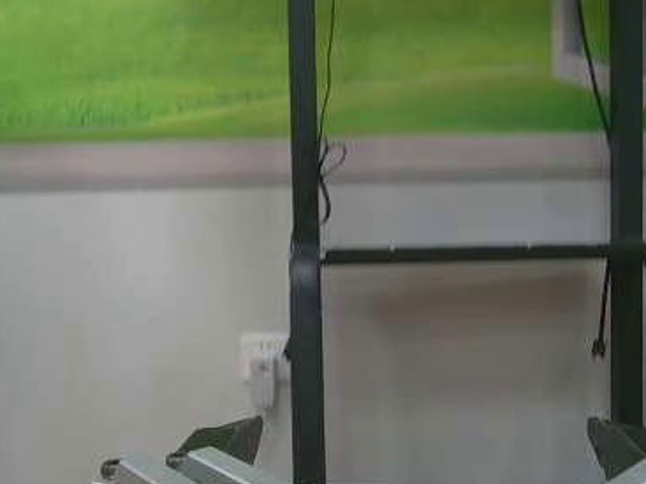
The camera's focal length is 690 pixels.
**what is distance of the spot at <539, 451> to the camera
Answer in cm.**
Close to 119.9 cm.

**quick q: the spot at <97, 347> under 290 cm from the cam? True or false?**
True.

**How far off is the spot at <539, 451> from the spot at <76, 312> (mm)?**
Looks like 858 mm.

